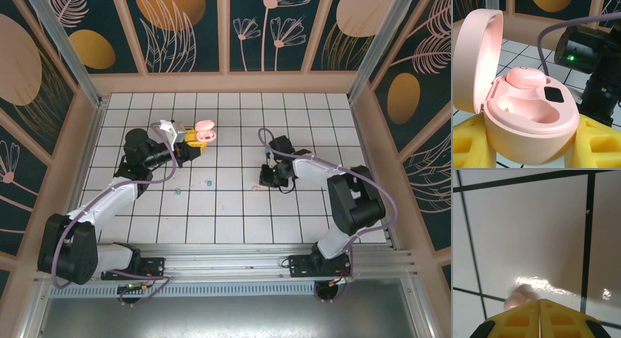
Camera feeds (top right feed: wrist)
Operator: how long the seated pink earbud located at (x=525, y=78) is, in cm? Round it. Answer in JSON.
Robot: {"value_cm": 2}
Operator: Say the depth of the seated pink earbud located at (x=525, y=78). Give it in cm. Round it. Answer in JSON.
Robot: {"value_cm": 9}
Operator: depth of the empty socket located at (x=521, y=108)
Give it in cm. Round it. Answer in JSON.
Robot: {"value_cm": 8}
